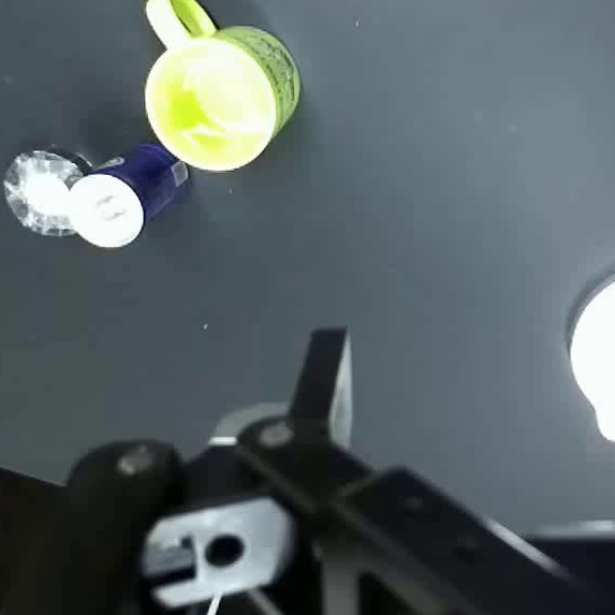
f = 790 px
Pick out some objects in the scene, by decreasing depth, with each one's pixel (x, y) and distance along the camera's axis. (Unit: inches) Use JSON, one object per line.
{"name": "clear plastic lid", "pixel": [37, 185], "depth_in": 24.5}
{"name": "blue cylindrical container", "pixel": [110, 206], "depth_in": 21.1}

